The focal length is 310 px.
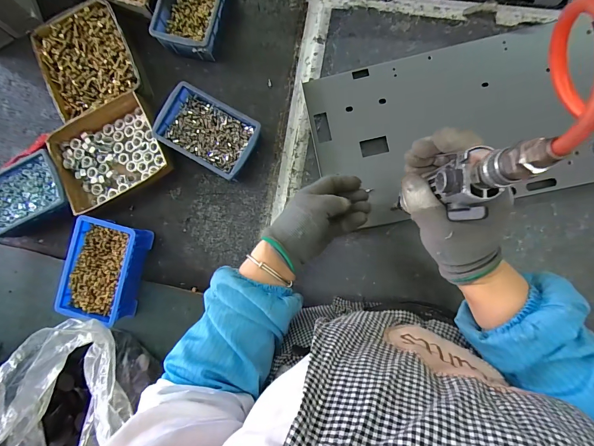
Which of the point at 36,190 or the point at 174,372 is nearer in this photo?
the point at 174,372

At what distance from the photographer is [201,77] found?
512 mm

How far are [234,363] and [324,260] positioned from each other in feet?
0.68

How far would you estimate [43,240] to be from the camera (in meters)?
0.52

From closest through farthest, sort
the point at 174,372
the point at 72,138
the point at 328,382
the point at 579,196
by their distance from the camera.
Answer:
the point at 328,382 → the point at 174,372 → the point at 579,196 → the point at 72,138

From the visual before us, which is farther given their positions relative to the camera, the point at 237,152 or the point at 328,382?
the point at 237,152

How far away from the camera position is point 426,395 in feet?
0.64

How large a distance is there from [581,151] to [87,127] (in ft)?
2.46

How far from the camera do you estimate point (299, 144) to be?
0.49 m

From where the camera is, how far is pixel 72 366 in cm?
42.1

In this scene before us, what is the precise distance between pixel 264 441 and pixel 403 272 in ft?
1.13

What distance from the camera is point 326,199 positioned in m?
0.38

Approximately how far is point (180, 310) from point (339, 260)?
261 mm

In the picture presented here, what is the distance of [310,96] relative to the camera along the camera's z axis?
47.8 cm

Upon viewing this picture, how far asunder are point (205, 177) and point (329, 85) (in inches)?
9.58

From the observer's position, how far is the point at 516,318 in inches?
11.05

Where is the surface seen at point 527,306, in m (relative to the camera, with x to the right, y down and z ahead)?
(0.208, 0.075, 0.282)

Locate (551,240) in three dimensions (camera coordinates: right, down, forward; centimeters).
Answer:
(37.0, 2.6, 45.2)

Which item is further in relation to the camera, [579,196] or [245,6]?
[245,6]

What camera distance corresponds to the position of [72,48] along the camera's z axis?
0.52 meters

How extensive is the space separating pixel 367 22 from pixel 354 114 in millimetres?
160

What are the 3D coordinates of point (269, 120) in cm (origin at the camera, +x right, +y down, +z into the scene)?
(-4.5, -16.5, 50.3)

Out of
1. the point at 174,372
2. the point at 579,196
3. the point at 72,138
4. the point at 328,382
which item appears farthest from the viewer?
the point at 72,138
